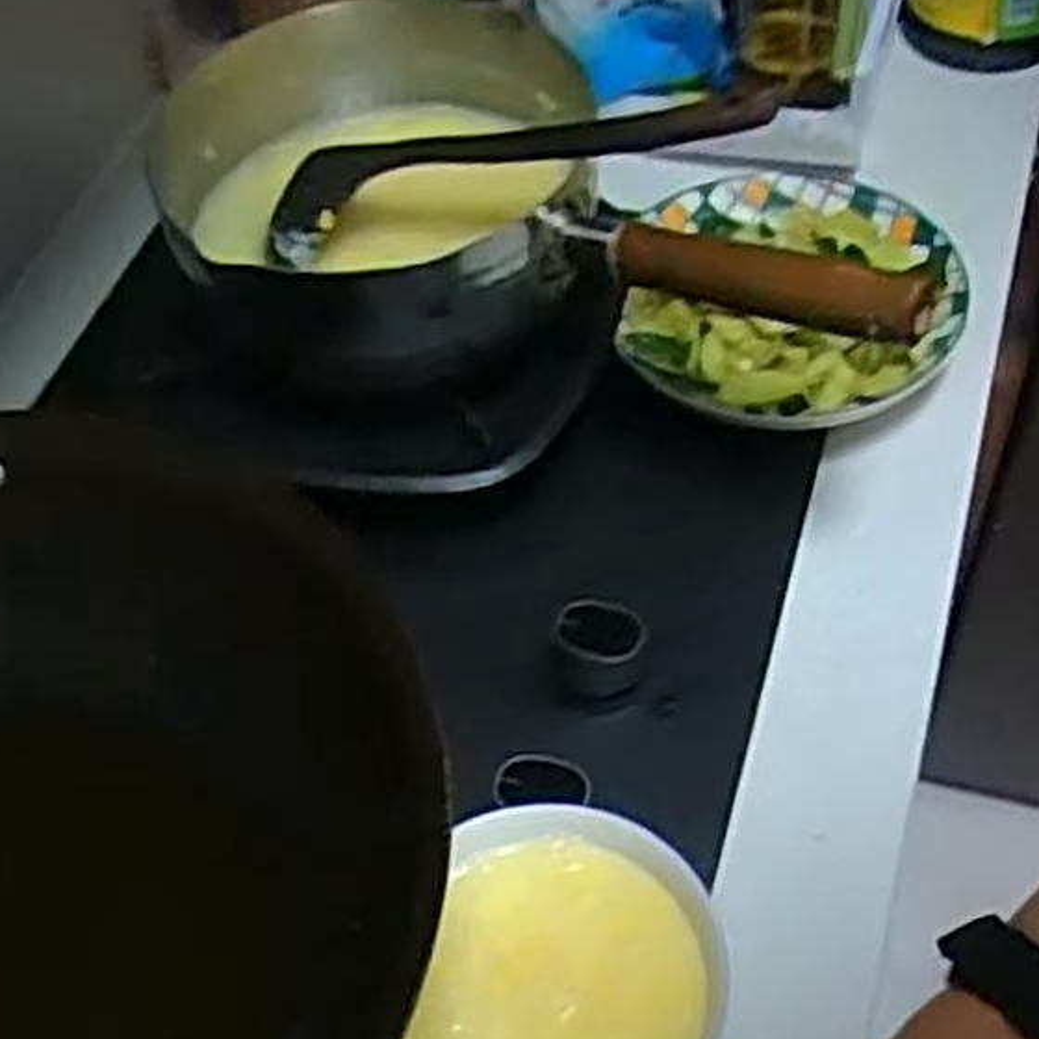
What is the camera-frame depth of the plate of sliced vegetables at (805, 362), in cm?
77.6
